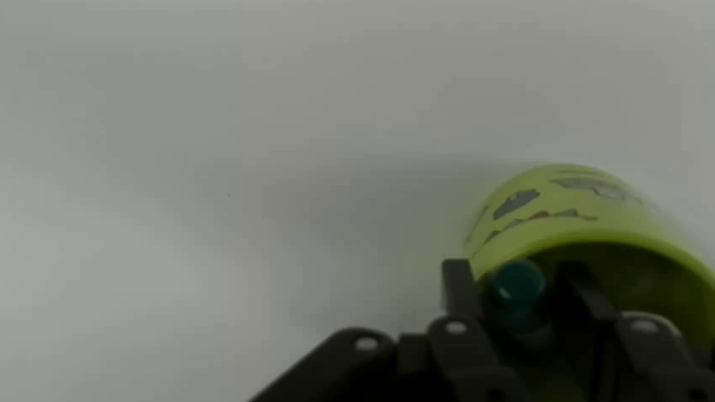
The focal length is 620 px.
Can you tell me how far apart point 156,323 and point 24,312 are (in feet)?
0.23

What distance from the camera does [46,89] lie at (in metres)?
0.28

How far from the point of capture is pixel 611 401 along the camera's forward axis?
12.9 centimetres

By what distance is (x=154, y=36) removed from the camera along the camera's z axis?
0.875ft

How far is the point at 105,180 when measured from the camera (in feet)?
0.95

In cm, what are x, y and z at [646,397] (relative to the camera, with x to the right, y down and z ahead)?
(4.9, 3.3, 10.0)

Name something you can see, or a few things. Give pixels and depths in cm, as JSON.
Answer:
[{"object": "marker", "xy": [520, 295], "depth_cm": 16.6}]

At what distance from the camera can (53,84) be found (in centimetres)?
28.3

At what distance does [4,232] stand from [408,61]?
0.691 feet

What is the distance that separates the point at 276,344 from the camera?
0.29 metres

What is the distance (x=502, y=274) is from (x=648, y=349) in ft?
0.18

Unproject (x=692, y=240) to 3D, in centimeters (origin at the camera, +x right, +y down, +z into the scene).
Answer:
(13.5, 1.6, 23.9)

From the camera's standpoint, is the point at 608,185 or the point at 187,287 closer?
the point at 608,185

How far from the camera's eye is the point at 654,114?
0.756 ft

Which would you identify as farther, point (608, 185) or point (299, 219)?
point (299, 219)

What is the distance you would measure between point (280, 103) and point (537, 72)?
105mm

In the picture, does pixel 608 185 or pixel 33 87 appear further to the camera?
pixel 33 87

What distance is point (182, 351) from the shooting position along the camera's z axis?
307 millimetres
